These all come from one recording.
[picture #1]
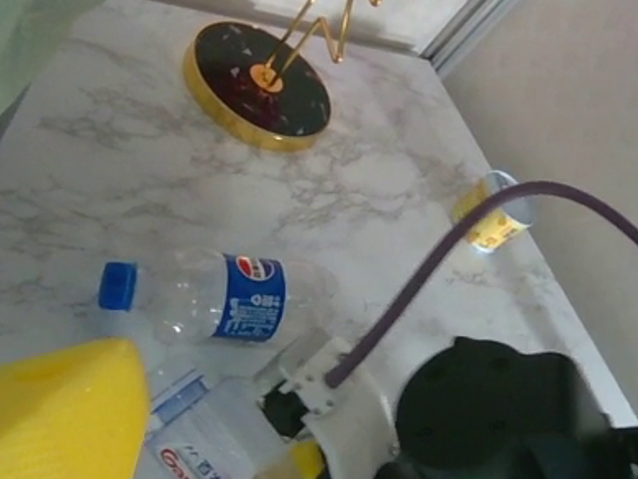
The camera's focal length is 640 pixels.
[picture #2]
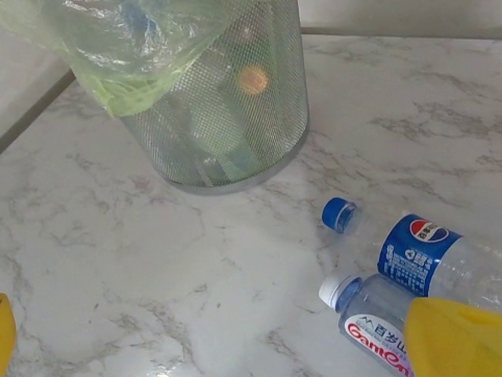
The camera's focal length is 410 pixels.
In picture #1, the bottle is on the left.
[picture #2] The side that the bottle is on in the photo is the right.
